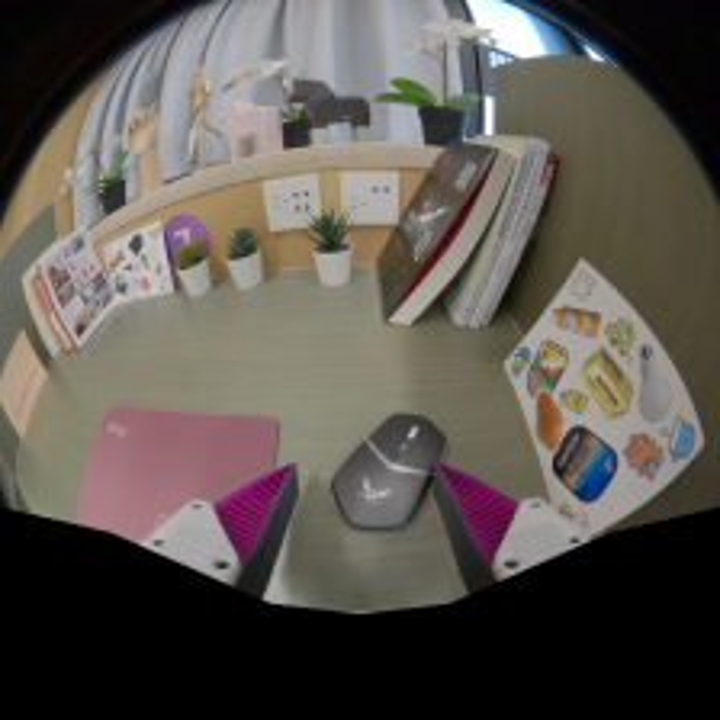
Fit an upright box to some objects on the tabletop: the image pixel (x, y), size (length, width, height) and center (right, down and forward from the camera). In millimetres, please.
- black computer mouse: [380, 486]; [94, 59, 32]; [24, 85, 194] mm

